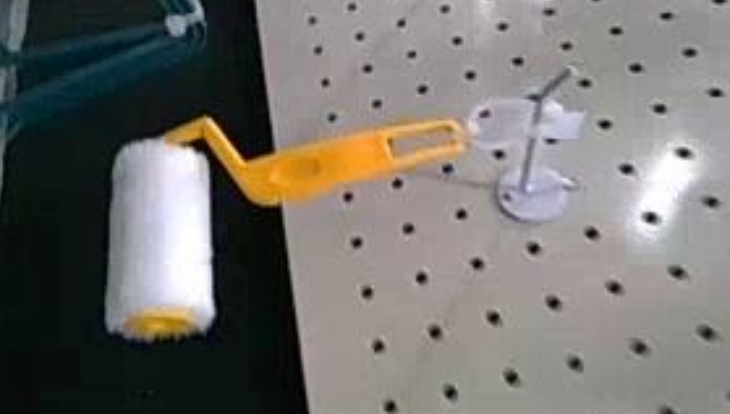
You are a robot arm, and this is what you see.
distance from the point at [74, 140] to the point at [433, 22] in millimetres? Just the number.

275

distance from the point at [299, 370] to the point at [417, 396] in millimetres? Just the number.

72

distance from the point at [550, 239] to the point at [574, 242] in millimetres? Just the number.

11

